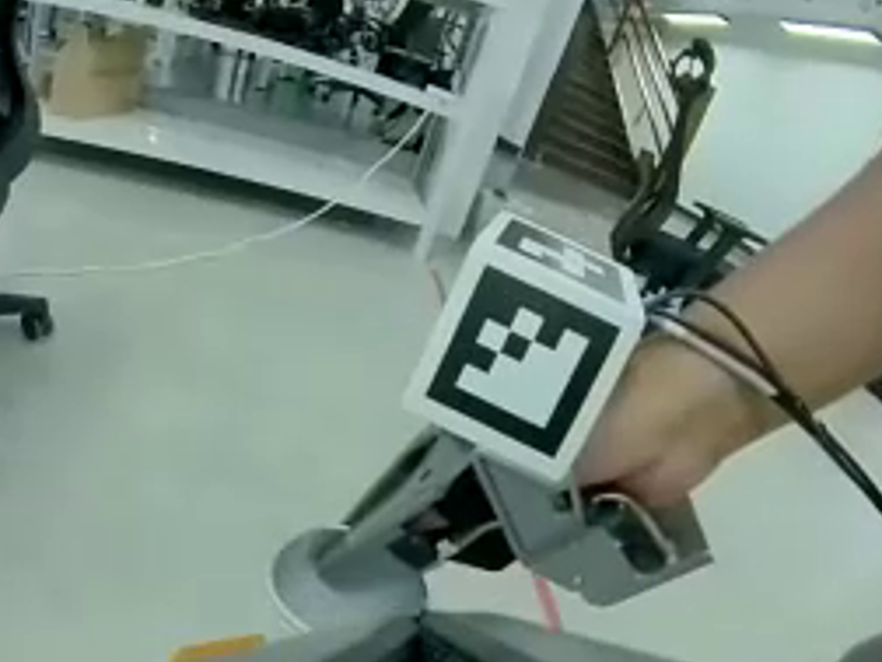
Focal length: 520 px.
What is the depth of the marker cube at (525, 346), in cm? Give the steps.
Physical size ~ 7.0 cm
Opposite edges: (441, 305), (611, 388)
Apparent size = sqrt((611 - 441)**2 + (388 - 305)**2) = 189 px
Distance = focal length * physical size / apparent size = 520 * 7.0 / 189 = 19.3 cm
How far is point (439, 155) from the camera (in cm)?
223.0
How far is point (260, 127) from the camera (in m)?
2.438
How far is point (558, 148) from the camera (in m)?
4.942
